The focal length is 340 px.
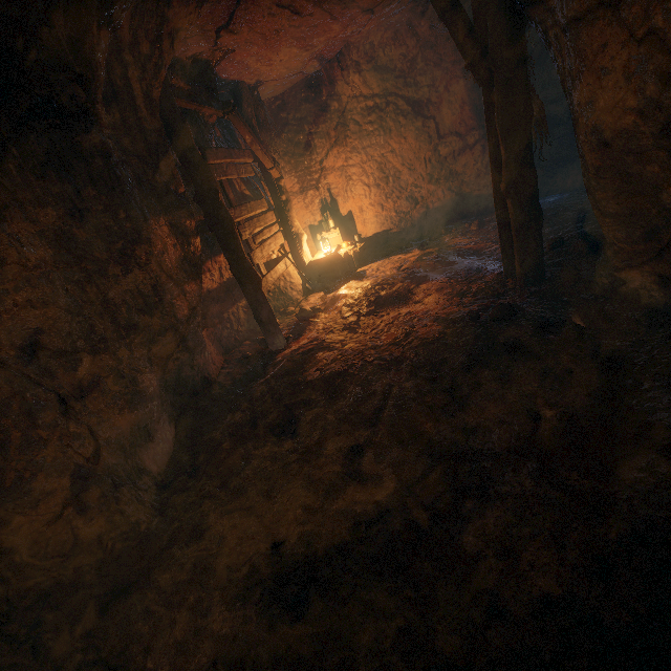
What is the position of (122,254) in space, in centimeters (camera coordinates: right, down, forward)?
(-256, -98, 403)

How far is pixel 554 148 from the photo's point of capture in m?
8.33

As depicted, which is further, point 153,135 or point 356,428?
point 153,135

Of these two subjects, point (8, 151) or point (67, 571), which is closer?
point (67, 571)

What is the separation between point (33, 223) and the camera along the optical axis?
125 inches

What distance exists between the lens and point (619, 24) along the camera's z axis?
93.1 inches

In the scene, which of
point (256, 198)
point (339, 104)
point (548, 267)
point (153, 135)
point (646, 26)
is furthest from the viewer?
point (339, 104)

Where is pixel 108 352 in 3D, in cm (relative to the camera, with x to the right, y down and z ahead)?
(-255, 19, 377)

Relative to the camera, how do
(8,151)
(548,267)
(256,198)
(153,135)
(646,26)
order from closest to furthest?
(646,26)
(8,151)
(153,135)
(548,267)
(256,198)

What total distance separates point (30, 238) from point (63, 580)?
2874 mm

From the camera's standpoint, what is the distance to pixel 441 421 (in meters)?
3.14

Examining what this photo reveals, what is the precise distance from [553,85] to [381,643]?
10571 mm

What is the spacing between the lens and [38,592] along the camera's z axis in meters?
2.30

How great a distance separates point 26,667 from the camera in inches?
89.6

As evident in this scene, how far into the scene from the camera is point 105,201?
382 centimetres

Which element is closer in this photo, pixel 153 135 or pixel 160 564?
pixel 160 564

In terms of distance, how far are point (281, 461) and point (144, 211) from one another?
353 cm

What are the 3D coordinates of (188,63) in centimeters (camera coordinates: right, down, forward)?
(-233, -430, 530)

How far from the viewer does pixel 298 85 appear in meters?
8.35

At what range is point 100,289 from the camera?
3.78m

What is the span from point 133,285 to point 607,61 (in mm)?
5066

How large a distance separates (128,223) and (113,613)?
3.84m

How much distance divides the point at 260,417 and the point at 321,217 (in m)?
7.35
